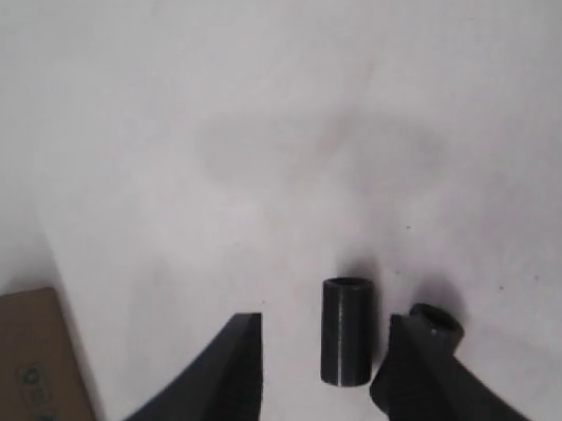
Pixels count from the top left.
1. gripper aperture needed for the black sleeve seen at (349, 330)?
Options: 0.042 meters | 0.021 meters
0.021 meters
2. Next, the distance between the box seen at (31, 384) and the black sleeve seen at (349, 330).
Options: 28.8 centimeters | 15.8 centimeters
15.8 centimeters
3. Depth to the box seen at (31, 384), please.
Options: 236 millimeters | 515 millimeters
236 millimeters
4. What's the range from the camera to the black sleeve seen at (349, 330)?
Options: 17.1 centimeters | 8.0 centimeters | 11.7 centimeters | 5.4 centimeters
17.1 centimeters
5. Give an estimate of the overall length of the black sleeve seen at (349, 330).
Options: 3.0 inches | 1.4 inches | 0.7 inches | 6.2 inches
1.4 inches
